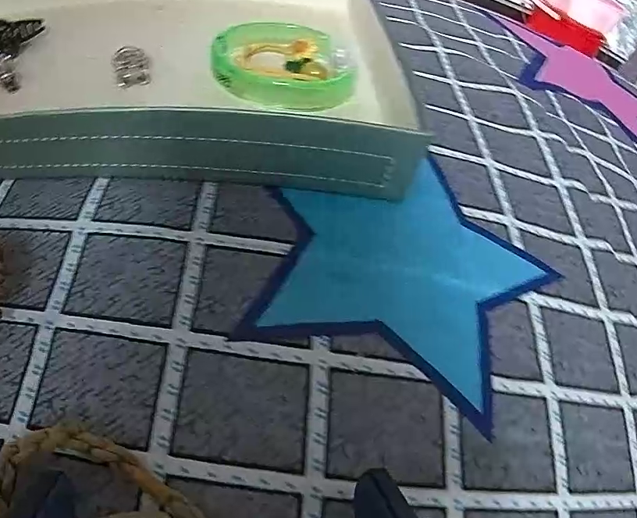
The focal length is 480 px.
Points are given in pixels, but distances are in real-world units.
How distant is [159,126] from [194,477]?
116 millimetres

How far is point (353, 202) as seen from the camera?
0.620 feet

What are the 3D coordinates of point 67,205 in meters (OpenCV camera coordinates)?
(-0.093, -0.023, 0.164)

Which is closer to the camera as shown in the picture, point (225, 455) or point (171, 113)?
point (225, 455)

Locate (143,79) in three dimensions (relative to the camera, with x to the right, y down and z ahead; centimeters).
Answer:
(-8.0, -9.2, 21.5)

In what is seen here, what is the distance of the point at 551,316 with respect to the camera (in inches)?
6.91

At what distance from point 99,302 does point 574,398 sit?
17.0cm

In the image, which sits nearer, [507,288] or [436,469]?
[436,469]

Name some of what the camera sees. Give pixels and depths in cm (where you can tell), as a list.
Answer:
- purple star (592, 83)
- blue paper star (389, 283): 16.7 cm
- green tray (108, 158): 16.8 cm

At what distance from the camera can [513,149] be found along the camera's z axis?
0.798 feet

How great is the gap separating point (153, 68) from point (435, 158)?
146 mm

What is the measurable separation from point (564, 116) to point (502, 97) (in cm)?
5.5

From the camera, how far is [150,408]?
0.123 m

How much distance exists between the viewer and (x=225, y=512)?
0.360 ft

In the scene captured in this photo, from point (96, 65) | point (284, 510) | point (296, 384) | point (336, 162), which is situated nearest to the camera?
point (284, 510)

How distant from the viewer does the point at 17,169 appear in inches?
6.48

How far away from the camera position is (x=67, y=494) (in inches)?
3.36

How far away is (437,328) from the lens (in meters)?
0.160
